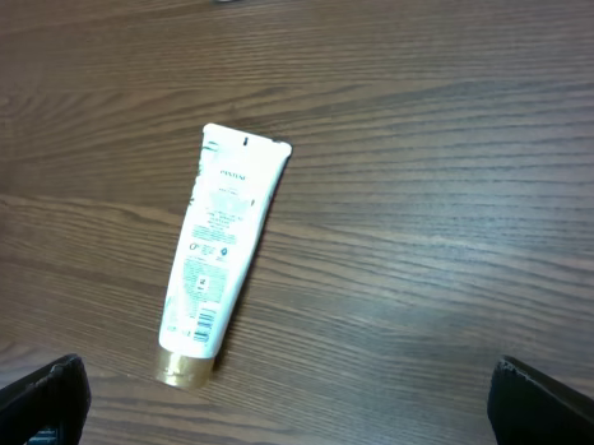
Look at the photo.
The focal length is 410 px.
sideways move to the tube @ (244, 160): Left by 3.8 cm.
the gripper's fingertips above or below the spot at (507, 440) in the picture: Above.
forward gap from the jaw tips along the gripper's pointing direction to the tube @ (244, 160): 26.9 cm.
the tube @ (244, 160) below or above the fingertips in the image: Above.
